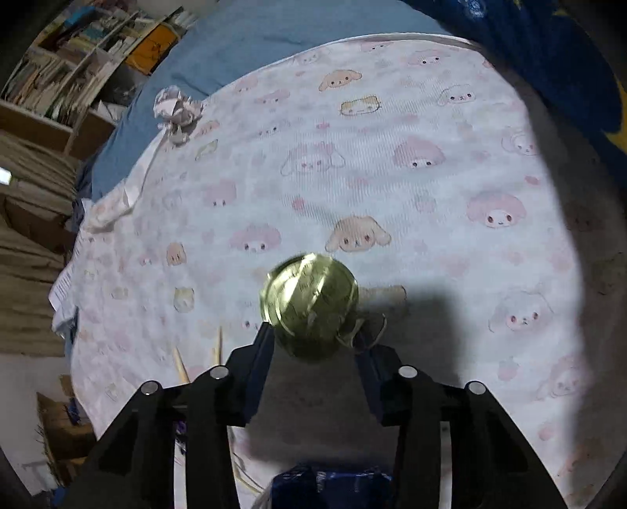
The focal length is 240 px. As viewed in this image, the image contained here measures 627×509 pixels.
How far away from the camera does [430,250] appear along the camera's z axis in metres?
0.12

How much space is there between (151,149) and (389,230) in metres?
0.37

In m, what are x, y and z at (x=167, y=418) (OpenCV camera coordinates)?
(-0.046, 0.047, 0.053)

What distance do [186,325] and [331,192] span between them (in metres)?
0.16

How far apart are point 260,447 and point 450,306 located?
155 millimetres

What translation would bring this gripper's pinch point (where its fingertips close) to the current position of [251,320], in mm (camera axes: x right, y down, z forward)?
(-45, 1, 27)

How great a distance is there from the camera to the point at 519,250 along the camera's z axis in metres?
0.10

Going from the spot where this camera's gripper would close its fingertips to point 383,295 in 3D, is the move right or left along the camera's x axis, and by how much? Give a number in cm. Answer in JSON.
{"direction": "right", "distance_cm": 3.5}

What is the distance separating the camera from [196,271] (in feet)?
0.61

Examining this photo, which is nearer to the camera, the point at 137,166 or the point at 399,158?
the point at 399,158

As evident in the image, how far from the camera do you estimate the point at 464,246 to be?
0.11m

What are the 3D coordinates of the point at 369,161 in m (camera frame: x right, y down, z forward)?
(0.035, -0.069, 0.147)

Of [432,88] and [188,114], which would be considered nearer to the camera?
[432,88]

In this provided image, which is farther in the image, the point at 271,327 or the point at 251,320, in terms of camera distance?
the point at 251,320

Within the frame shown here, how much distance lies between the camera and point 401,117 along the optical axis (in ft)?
0.47

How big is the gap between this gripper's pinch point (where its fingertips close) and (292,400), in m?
0.05

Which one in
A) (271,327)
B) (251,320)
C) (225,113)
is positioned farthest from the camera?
(225,113)

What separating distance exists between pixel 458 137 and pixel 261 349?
0.17 metres

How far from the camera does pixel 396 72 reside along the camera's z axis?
152 mm

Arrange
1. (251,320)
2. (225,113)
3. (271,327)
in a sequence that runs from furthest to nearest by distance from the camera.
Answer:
(225,113) > (251,320) > (271,327)

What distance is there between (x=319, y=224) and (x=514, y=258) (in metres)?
0.12

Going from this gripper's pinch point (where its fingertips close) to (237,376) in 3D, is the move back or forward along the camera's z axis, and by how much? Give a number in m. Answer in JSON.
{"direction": "back", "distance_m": 0.056}

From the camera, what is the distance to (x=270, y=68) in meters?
0.22

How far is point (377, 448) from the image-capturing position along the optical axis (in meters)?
0.11

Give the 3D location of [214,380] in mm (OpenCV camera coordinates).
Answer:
(-33, 37, 67)

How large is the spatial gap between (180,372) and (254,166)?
0.626 ft

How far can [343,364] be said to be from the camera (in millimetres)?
129
